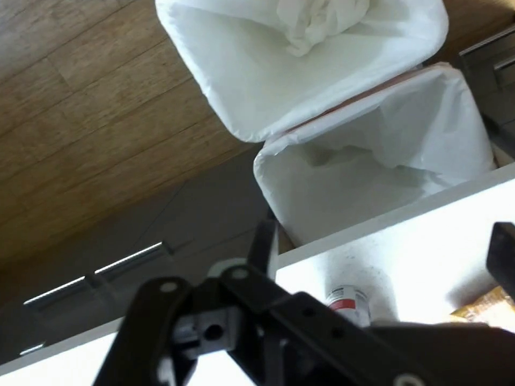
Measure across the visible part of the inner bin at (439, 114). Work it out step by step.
Actual size ≈ 37.5 cm
Edges: (268, 202), (478, 111)
Size in the image = √((478 - 268)² + (202 - 111)²) = 229 px
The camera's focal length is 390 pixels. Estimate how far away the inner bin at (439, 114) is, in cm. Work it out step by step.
Depth = focal length × actual size / size in the image = 390 × 37.5 / 229 = 63.9 cm
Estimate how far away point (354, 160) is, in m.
0.941
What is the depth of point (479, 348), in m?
0.089
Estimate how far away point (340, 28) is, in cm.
91.6
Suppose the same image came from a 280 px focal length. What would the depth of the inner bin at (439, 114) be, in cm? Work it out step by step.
Depth = focal length × actual size / size in the image = 280 × 37.5 / 229 = 45.9 cm
